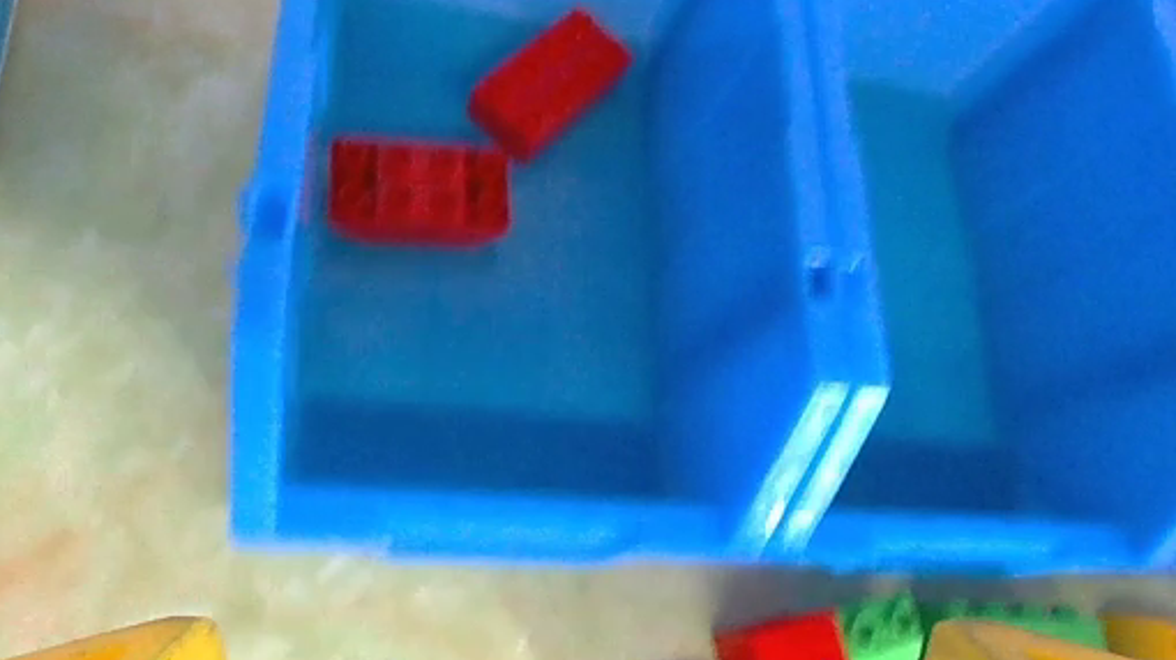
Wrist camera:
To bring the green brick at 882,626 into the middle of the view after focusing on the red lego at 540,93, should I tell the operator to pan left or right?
Right
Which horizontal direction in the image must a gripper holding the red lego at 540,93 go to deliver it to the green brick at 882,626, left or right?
Right
